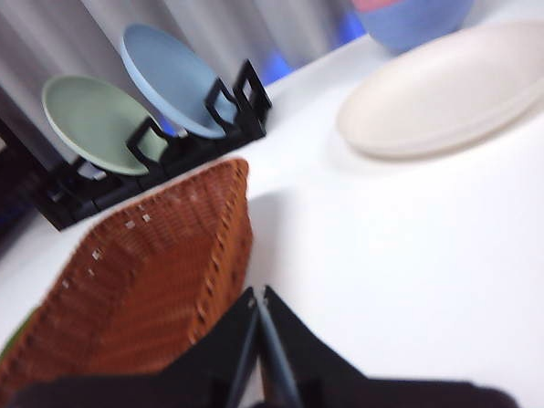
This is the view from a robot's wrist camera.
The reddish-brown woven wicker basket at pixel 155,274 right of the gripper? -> no
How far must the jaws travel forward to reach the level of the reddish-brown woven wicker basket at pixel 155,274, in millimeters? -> 250
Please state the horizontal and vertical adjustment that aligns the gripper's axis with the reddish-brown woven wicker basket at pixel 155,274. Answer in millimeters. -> 103 left, 130 down
